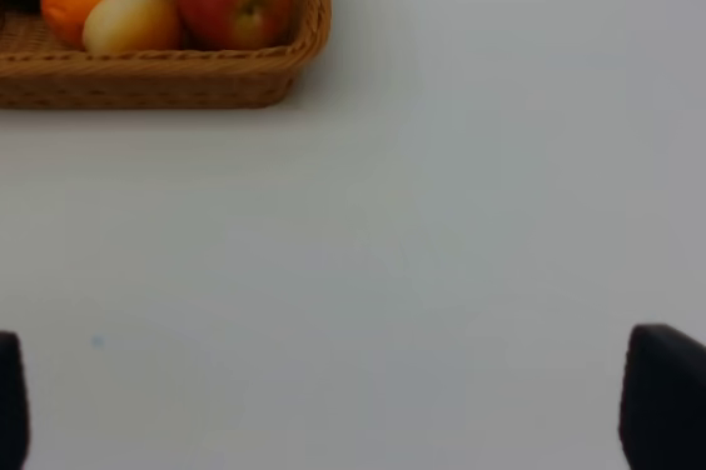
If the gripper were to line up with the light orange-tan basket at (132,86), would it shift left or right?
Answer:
Left.
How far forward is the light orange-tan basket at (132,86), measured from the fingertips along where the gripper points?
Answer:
41.5 cm.
